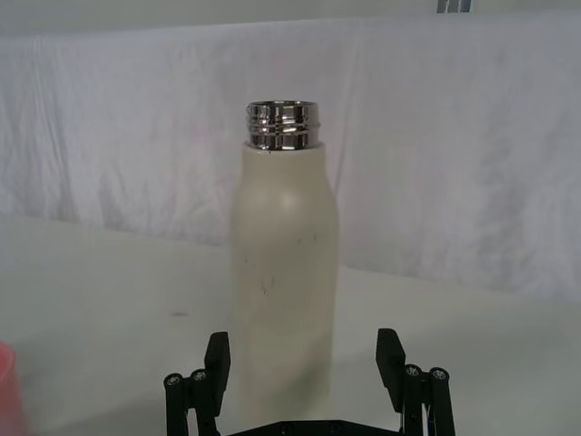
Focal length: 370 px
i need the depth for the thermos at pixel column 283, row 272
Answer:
Roughly 202 mm from the viewpoint.
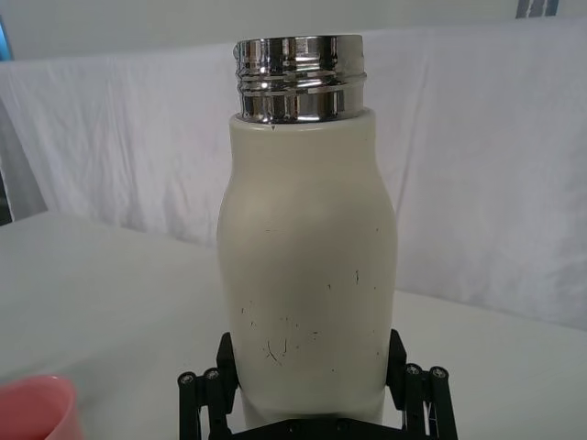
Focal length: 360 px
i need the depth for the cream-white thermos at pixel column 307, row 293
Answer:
Roughly 120 mm from the viewpoint.
